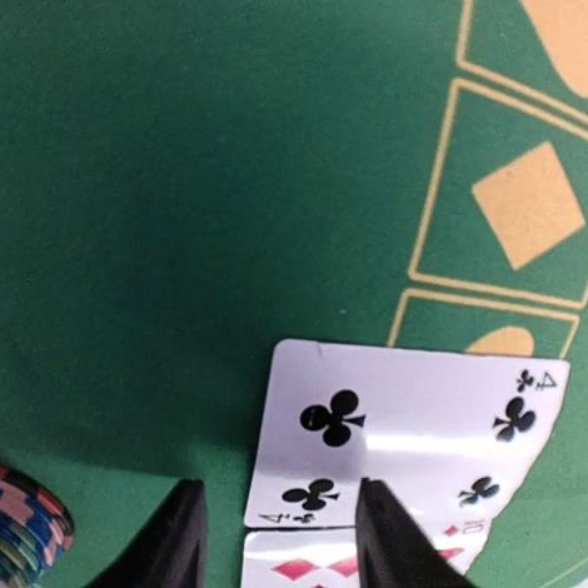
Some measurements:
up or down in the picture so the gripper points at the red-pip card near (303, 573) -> Down.
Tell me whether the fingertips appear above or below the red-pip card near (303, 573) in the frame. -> Above.
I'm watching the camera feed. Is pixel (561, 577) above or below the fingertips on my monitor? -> Below.
